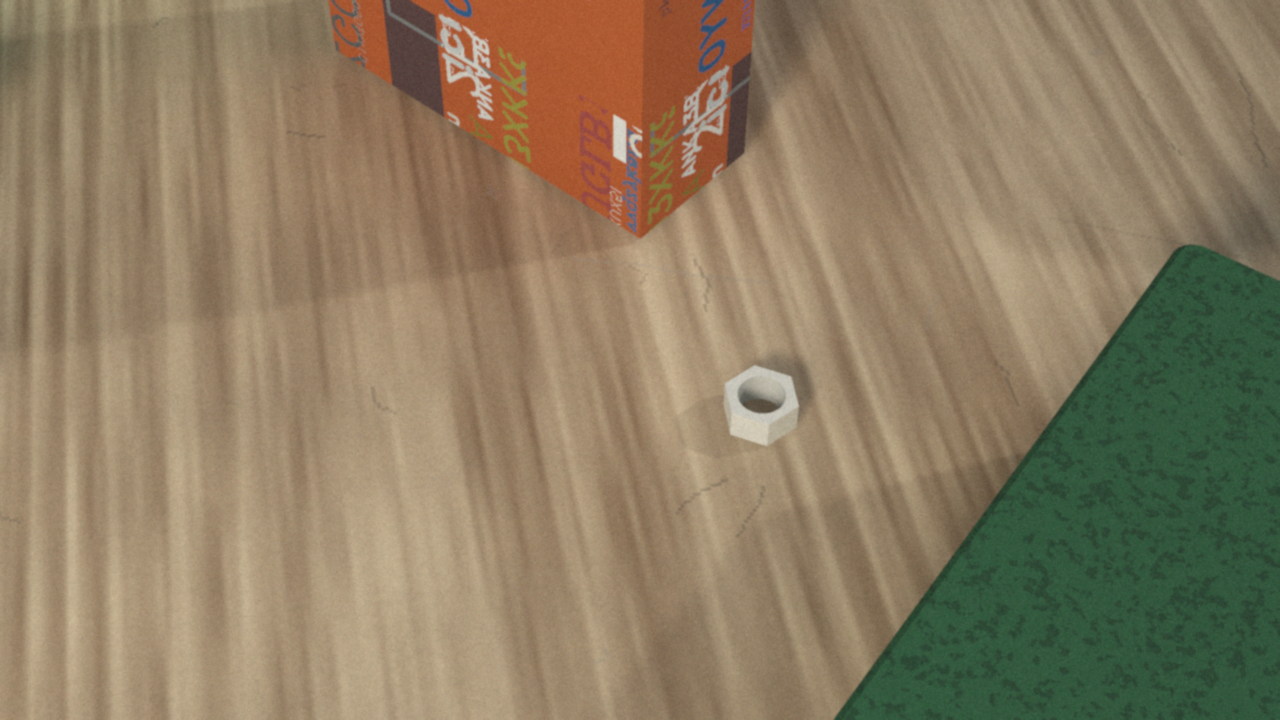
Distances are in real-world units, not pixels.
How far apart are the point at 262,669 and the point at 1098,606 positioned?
10.7 centimetres

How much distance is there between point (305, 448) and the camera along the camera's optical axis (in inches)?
10.46

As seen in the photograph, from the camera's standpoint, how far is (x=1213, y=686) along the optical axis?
197mm

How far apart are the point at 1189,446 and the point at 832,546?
55 mm

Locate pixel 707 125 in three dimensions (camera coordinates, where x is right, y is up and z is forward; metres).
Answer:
(0.010, 0.036, 0.290)

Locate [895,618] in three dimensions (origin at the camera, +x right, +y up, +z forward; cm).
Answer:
(3.4, -3.4, 24.8)

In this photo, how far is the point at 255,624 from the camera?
9.71 inches

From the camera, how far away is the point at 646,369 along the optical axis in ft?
0.906

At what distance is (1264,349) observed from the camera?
22.8 cm

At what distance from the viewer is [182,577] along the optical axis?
0.824 feet

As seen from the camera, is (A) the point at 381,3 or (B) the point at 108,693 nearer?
(B) the point at 108,693

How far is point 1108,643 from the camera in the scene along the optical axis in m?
0.200

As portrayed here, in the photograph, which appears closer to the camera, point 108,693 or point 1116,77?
point 108,693

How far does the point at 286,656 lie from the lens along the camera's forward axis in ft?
0.799

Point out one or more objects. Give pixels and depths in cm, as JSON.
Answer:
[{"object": "nut", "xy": [764, 389], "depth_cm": 27.1}]

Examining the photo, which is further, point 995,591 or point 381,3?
point 381,3

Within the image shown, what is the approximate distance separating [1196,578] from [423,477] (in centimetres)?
10.8

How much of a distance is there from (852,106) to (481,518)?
10.3 centimetres
